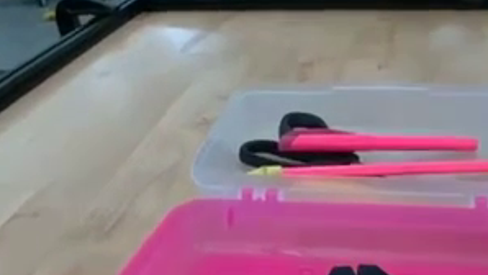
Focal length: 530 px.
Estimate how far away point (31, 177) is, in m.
0.384
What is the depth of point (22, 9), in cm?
370.4
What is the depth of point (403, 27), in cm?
61.2
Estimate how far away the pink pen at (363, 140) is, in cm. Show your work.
Real size ≈ 13.7 cm
Edge pixels: (280, 140), (477, 140)
Size in pixels = 477 − 280 = 197 px
Depth = focal length × real size / size in pixels = 530 × 13.7 / 197 = 36.9 cm
